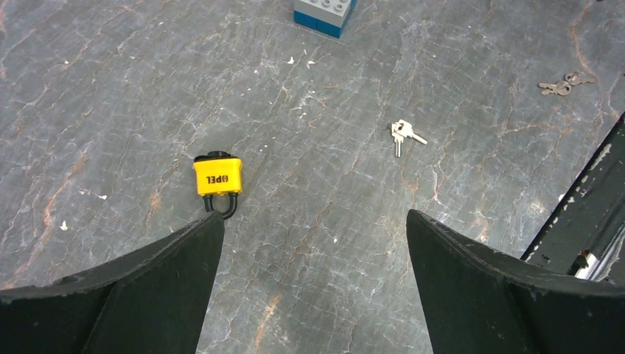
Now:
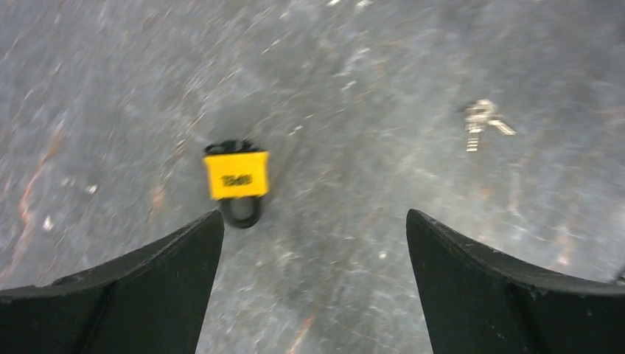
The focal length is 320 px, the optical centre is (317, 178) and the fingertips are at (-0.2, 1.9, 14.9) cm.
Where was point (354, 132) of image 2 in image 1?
[307, 147]
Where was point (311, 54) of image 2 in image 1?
[274, 96]
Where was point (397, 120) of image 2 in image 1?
[340, 137]
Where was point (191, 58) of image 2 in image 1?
[187, 101]
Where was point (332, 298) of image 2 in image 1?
[295, 278]
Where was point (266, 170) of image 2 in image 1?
[240, 172]
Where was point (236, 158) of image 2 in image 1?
[217, 162]
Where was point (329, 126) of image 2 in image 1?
[289, 144]
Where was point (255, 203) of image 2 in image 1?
[231, 199]
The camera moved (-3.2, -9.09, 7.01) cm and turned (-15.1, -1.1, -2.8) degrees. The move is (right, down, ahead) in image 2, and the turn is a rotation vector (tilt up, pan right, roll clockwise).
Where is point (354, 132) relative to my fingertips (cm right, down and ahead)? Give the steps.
Same point in image 1: (307, 147)
Lens distortion: small
Corrected for the turn = (307, 147) rotated by (15.1, 1.1, 2.8) degrees = (317, 57)
Shift in y = 57 - 132 = -75 px
Pixels from centre = 57 - 178 = -121 px
Depth = (focal length * move down - pixels from centre * move ahead) / shift = (320 * (-9.09) - (-121) * 7.01) / (-75) = (-2908.8 - (-848.21)) / (-75) = -2060.59 / (-75) = 27.5 cm
Right of the camera = (x - centre x) * depth / focal length = (354 - 317) * 27.5 / 320 = 3.2 cm
Down from the camera = (y - centre y) * depth / focal length = (132 - 178) * 27.5 / 320 = -4.0 cm
From the fingertips = (right, down, depth) - fingertips = (3.2, -4.0, 27.5) - (-0.2, 1.9, 14.9) = (3.4, -5.9, 12.6) cm
Between the fingers? no
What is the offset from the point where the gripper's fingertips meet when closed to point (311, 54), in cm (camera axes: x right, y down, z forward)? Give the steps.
Same point in image 1: (274, 96)
Lens distortion: small
Corrected for the turn = (274, 96) rotated by (15.1, 1.1, 2.8) degrees = (282, -5)
Shift in y = -5 - 54 = -59 px
Pixels from centre = -5 - 178 = -183 px
Depth = (focal length * move down - pixels from centre * move ahead) / shift = (320 * (-9.09) - (-183) * 7.01) / (-59) = (-2908.8 - (-1282.83)) / (-59) = -1625.97 / (-59) = 27.6 cm
Right of the camera = (x - centre x) * depth / focal length = (311 - 317) * 27.6 / 320 = -0.5 cm
Down from the camera = (y - centre y) * depth / focal length = (54 - 178) * 27.6 / 320 = -10.7 cm
From the fingertips = (right, down, depth) - fingertips = (-0.5, -10.7, 27.6) - (-0.2, 1.9, 14.9) = (-0.3, -12.6, 12.7) cm
Between the fingers? no
